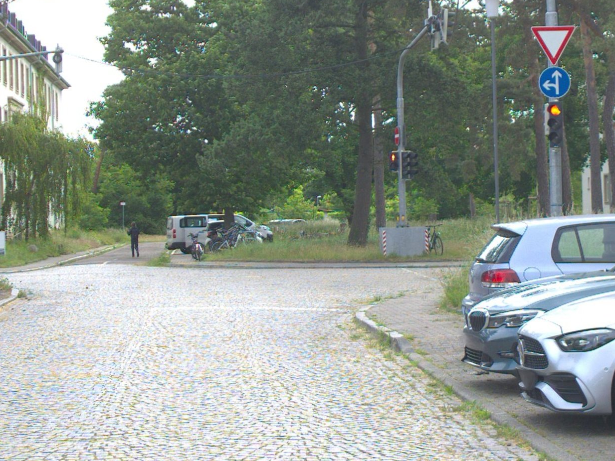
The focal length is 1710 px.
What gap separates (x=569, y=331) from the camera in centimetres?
1213

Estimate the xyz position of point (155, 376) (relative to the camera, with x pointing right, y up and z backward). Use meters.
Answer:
(-1.43, -1.37, -16.11)

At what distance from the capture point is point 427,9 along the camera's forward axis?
188 feet

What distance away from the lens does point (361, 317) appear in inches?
1029

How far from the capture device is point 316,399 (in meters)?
14.2

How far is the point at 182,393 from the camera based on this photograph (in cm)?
1477

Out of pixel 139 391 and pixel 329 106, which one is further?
pixel 329 106

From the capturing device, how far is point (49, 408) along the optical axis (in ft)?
44.5

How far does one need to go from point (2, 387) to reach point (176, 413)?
9.69ft

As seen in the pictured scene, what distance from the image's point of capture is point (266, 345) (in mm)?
20327

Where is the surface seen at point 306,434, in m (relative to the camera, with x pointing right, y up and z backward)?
(-0.01, -1.40, -11.81)

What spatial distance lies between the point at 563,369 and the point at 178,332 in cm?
1095

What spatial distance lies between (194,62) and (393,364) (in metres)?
54.2

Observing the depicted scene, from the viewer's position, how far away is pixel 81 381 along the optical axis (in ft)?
52.2

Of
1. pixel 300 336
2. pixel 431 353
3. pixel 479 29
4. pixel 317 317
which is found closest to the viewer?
pixel 431 353

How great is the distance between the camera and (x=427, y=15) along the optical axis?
57.0 metres

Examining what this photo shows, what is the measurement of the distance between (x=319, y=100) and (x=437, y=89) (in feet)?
17.0

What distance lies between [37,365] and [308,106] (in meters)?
41.1

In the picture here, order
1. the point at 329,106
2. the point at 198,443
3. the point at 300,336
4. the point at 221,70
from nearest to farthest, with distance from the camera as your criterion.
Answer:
the point at 198,443 → the point at 300,336 → the point at 329,106 → the point at 221,70

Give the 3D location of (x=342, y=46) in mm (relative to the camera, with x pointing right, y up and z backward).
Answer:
(1258, 6515, -61035)

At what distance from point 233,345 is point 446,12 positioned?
29332mm

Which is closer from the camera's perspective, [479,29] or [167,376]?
[167,376]

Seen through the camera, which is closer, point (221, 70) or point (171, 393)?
point (171, 393)
